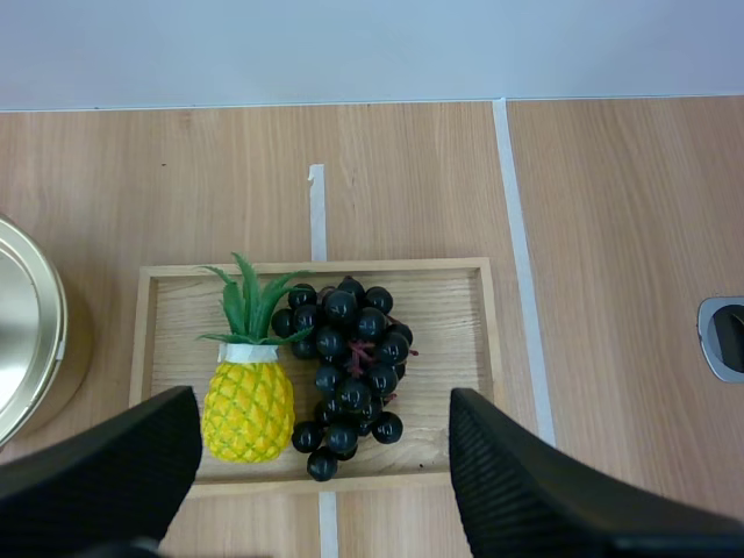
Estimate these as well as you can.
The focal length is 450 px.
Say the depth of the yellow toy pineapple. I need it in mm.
Somewhere near 270 mm.
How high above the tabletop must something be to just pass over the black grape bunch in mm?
Its top is 71 mm up.
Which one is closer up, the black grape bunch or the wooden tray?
Going with the black grape bunch.
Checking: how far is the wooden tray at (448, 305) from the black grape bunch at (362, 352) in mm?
89 mm or so.
